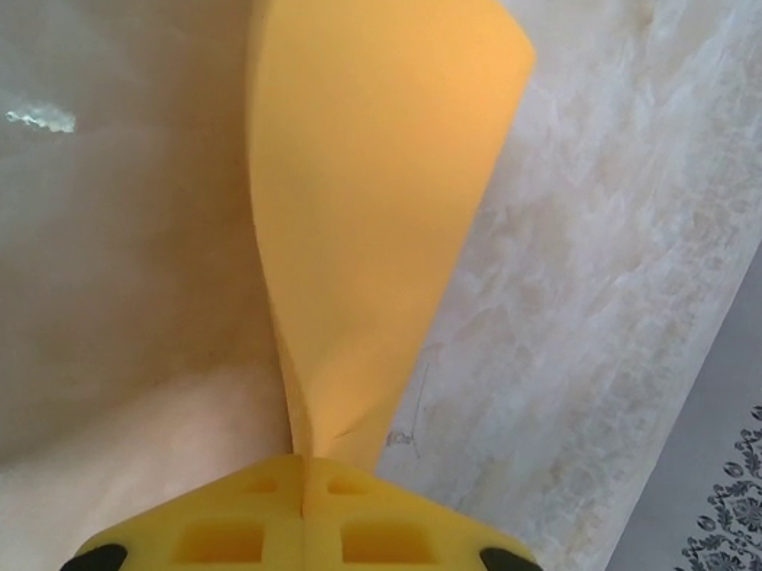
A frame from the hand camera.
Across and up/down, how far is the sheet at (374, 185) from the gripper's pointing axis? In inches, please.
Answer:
0.6 in to the right and 1.5 in up
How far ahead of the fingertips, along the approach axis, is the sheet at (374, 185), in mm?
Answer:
45 mm
